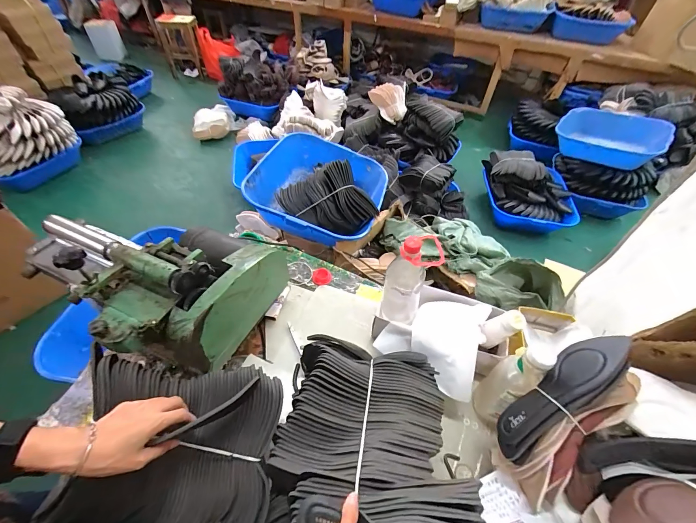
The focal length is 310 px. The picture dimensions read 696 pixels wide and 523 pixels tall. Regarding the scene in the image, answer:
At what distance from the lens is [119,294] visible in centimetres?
52.0

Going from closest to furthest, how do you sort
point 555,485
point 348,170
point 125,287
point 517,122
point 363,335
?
point 555,485, point 125,287, point 363,335, point 348,170, point 517,122

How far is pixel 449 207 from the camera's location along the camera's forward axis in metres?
1.70

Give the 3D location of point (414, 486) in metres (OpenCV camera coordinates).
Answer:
(0.088, 0.294, 0.407)

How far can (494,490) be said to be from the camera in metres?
0.51

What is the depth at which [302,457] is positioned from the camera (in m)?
0.48

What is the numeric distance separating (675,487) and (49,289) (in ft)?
7.15

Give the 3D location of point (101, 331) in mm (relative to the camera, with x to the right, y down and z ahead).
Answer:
(-366, 104, 461)

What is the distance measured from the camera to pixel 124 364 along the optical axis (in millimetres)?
488

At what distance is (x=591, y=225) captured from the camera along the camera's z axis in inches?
78.47

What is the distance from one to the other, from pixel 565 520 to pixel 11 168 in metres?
3.07

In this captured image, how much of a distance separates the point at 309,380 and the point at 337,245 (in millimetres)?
792

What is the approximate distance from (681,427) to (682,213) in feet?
1.37

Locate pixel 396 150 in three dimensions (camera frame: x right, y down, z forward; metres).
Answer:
(0.324, -0.744, 2.075)

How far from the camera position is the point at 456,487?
15.83 inches

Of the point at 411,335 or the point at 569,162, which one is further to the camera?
the point at 569,162

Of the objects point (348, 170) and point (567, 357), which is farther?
point (348, 170)

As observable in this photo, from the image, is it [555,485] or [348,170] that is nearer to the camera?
[555,485]

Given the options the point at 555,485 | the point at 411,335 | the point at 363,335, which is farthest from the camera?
the point at 363,335

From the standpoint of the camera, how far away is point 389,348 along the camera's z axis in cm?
65.2

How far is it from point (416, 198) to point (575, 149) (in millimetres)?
1147

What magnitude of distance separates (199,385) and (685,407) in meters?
0.81

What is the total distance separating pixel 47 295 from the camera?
1.49 meters
